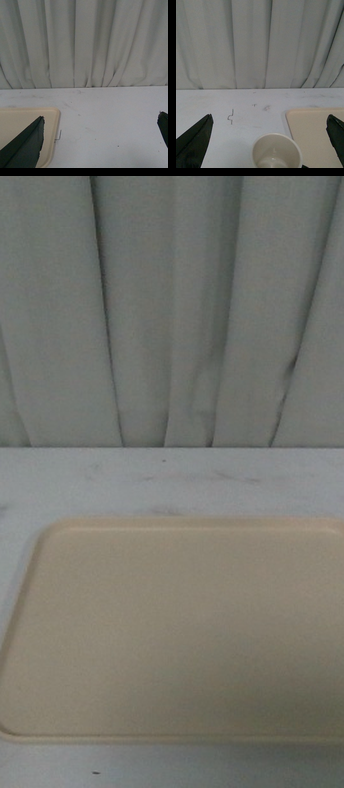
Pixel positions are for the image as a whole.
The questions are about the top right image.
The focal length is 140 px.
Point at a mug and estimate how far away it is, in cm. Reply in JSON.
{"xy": [276, 151], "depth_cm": 32.9}
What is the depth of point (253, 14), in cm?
42.3
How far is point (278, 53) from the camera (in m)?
0.50
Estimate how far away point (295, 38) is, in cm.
47.5
